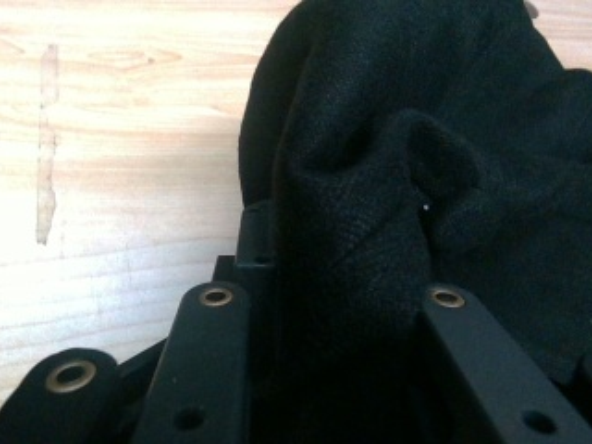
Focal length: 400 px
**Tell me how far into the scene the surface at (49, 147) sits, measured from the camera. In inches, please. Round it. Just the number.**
9

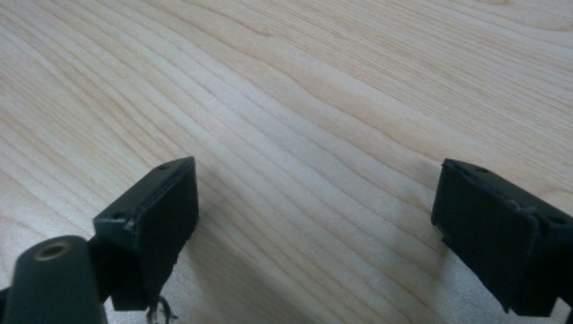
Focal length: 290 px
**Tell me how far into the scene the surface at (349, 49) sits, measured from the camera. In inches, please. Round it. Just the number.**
6

